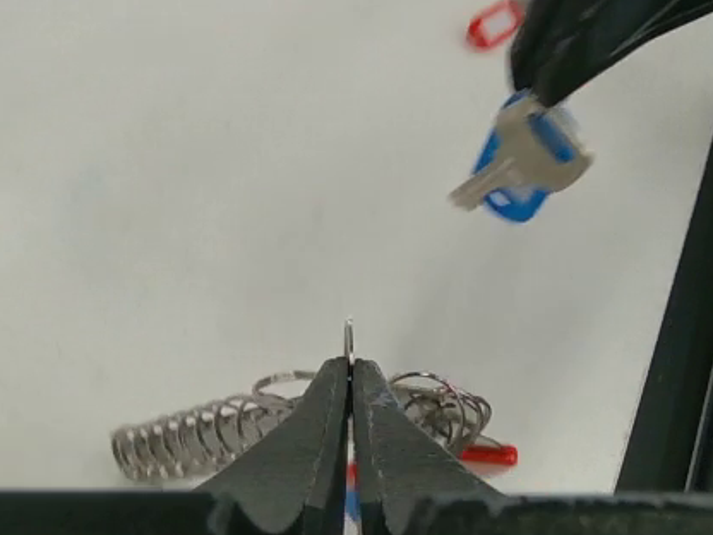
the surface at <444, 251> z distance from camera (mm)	355
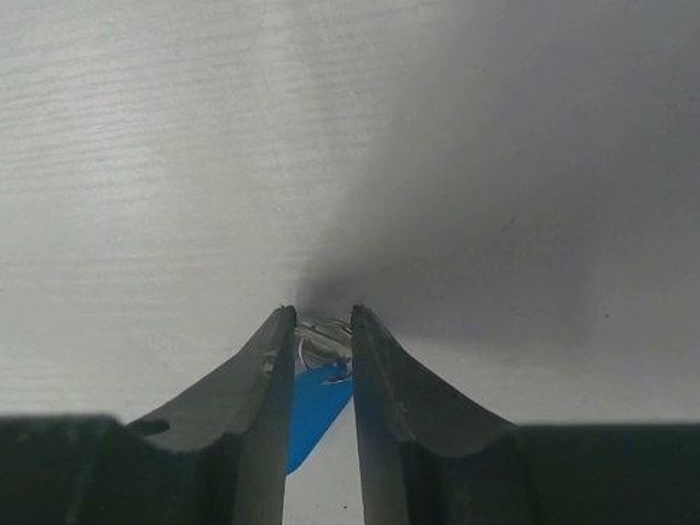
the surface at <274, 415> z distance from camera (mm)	113
